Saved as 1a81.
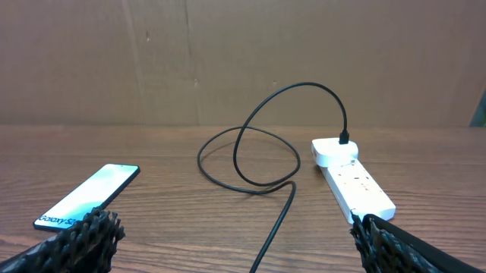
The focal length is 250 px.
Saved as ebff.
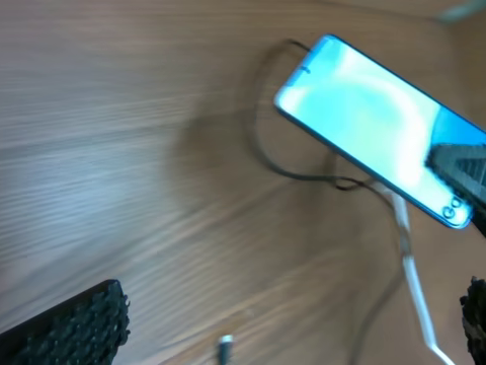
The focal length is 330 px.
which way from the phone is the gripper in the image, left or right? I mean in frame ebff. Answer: Left
